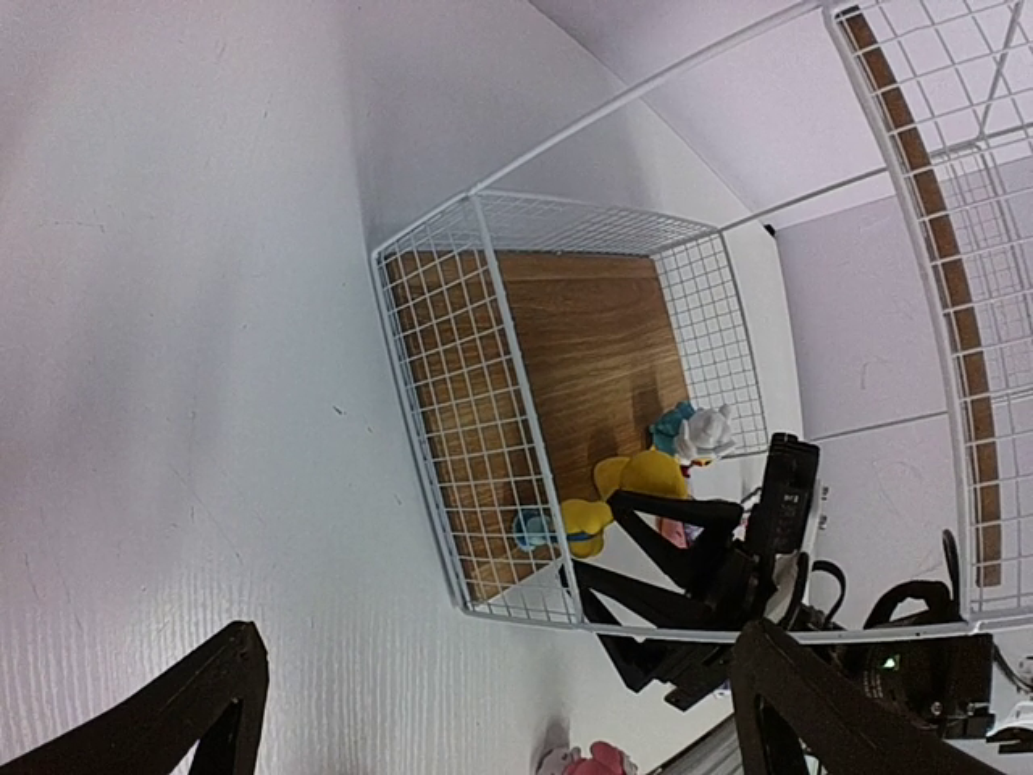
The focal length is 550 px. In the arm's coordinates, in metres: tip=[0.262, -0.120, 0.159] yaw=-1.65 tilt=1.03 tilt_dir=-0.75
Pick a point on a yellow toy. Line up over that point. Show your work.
Yellow toy: at (651, 472)
Where the gripper would land: (226, 582)
Error right in the picture ≈ 0.234 m
Error up in the picture ≈ 0.065 m
Picture right, in the arm's axes = (cos(yaw), sin(yaw)) = (cos(-1.65), sin(-1.65)) = (-0.079, -0.997)
Picture up, in the arm's axes = (-sin(yaw), cos(yaw)) = (0.997, -0.079)
Move = error right * picture right + error up * picture up = 0.234 * (-0.079, -0.997) + 0.065 * (0.997, -0.079) = (0.046, -0.238) m
New position = tip + move = (0.262, -0.120) + (0.046, -0.238) = (0.308, -0.358) m
Distance to move = sqrt(0.046^2 + (-0.238)^2) = 0.242 m
Lined up already (within 0.02 m)? 0.242 >= 0.02, so no
